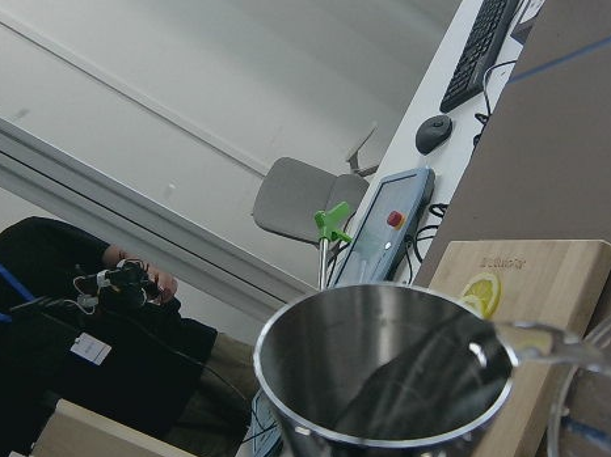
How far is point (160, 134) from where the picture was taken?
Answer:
8.4 feet
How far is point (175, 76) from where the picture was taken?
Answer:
8.4 feet
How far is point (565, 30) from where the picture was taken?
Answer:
2.4 feet
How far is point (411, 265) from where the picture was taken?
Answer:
3.3 feet
